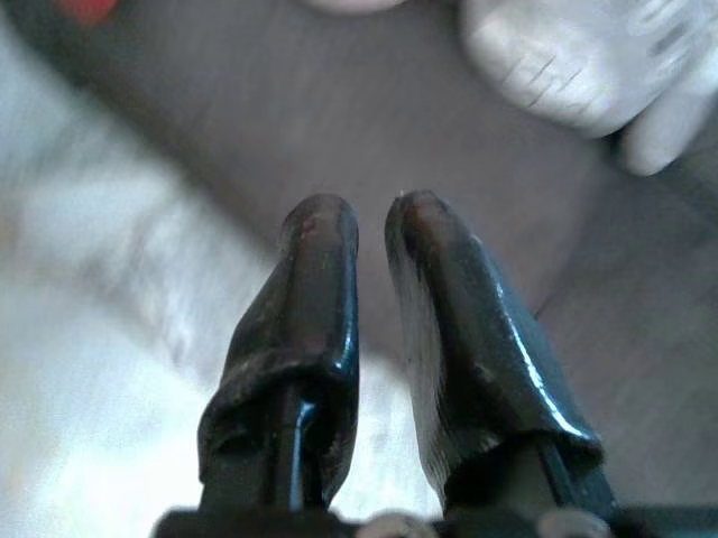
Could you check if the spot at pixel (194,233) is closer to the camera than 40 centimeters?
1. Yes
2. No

2.

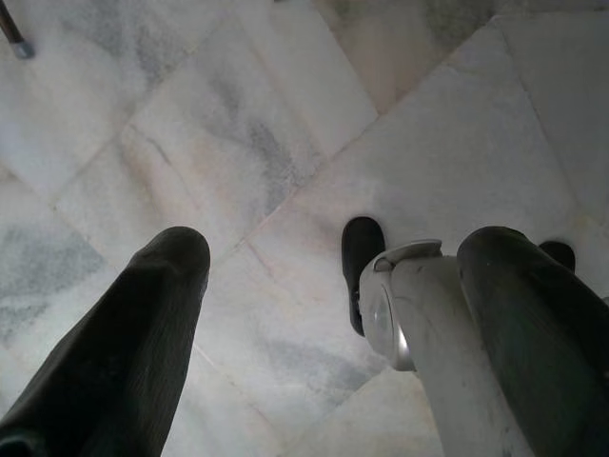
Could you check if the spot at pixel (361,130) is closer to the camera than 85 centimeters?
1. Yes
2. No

1.

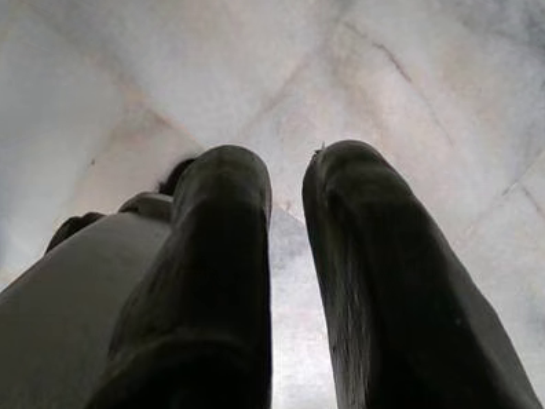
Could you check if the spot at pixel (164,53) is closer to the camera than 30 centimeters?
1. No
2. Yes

1.

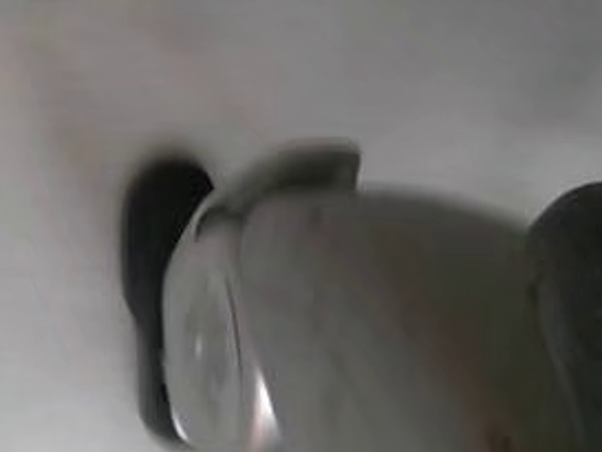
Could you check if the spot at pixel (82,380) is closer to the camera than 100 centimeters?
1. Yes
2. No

1.

